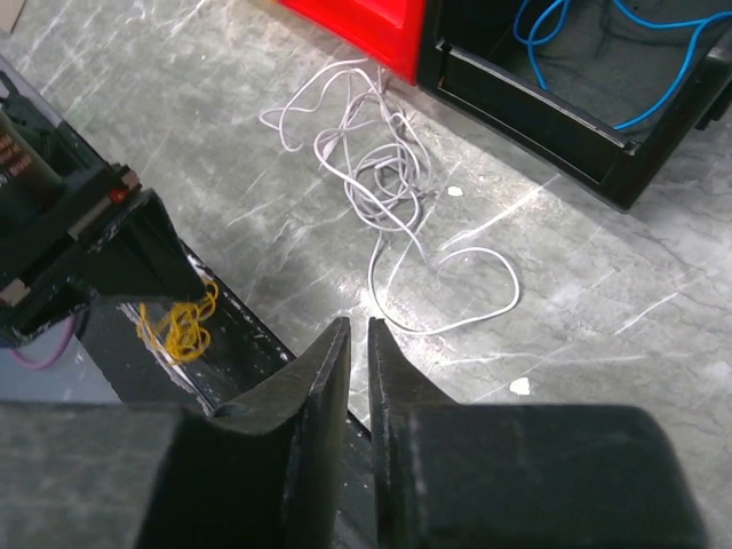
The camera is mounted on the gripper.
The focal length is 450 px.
1. remaining end effector advance to the black plastic bin at (x=609, y=68)? Measure in millimeters.
136 mm.
2. How far must the fingertips go to be at the red plastic bin at (x=384, y=28)? Measure in millimeters.
160 mm.
3. Does the black plastic bin at (x=609, y=68) appear on the left or right relative to the tool tip?
Right.
